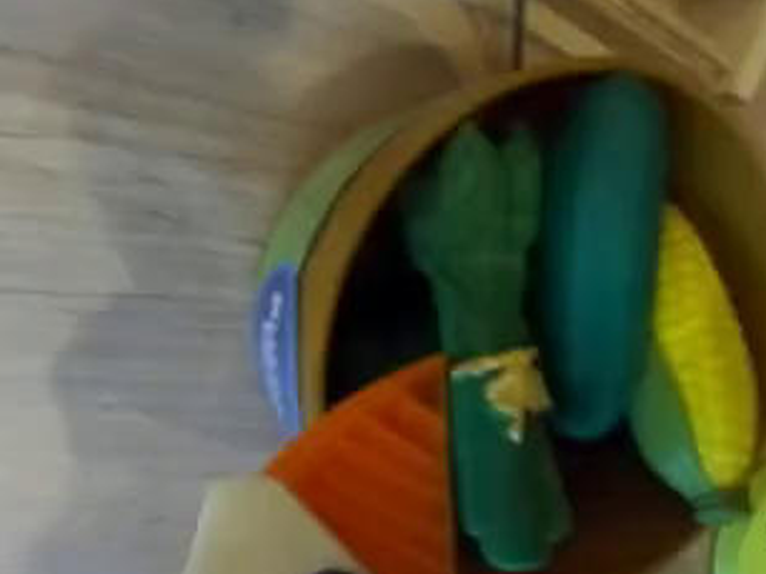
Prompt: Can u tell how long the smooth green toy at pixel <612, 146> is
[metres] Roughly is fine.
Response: 0.09 metres

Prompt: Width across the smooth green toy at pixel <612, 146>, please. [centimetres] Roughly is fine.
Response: 3 centimetres

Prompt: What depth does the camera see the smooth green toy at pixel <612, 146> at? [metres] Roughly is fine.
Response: 0.20 metres

